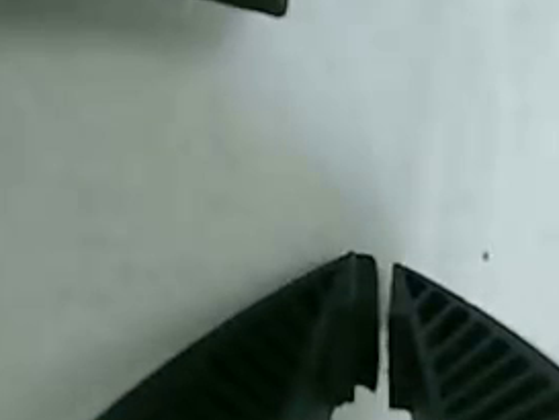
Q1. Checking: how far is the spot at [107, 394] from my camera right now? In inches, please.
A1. Estimated at 5.0 in.

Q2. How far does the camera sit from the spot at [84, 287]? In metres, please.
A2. Estimated at 0.124 m.

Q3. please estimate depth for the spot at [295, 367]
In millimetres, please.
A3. It's 108 mm away.

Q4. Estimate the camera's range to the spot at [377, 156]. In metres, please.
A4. The depth is 0.123 m.

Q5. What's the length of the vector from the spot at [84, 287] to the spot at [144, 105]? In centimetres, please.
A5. Approximately 2.5 cm.

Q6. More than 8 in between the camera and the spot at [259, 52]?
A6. Nope

